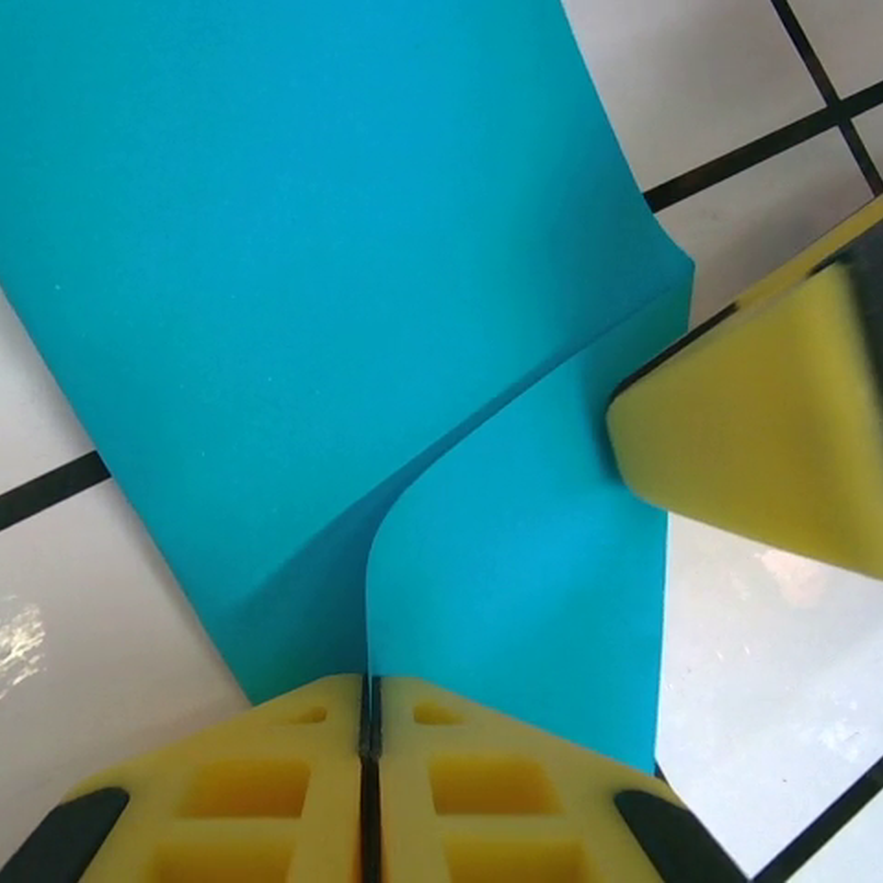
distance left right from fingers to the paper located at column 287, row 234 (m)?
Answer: Left 0.012 meters
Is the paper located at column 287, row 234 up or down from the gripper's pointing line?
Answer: Up
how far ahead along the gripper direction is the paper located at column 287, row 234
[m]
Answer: 0.034 meters
